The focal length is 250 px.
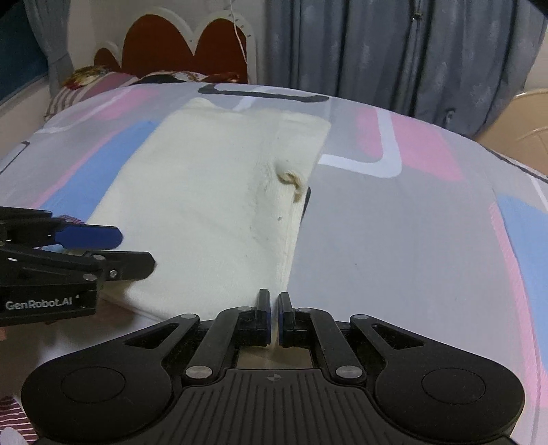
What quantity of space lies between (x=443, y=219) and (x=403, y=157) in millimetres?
104

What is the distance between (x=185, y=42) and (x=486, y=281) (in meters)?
1.556

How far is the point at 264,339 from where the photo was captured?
91 mm

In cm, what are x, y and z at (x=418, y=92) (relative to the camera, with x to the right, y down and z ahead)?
(66.5, -67.2, 88.9)

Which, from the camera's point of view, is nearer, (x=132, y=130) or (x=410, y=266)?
(x=410, y=266)

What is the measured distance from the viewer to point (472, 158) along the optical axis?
293 millimetres

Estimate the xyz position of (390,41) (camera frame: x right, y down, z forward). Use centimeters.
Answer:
(53.0, -89.5, 80.1)

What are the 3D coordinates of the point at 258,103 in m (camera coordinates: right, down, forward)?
(-0.026, -0.212, 0.359)

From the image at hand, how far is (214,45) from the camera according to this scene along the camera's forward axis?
1.014 metres

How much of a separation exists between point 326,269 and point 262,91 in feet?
1.220

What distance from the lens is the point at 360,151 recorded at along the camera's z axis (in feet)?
0.894

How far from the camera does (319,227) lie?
0.648 feet

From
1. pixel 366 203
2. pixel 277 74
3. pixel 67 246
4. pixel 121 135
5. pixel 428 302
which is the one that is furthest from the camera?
pixel 277 74

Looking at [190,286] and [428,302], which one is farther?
[428,302]

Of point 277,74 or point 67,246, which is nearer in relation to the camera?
point 67,246

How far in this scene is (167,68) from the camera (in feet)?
3.726

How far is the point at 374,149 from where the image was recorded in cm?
27.7

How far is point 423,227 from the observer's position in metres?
0.199

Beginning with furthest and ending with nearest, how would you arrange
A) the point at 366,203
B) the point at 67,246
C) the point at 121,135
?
the point at 121,135 > the point at 366,203 > the point at 67,246

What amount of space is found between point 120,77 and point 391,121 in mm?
1467

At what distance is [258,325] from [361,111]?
39.5cm

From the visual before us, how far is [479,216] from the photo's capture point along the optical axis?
0.695 feet

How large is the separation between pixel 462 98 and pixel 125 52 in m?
1.932
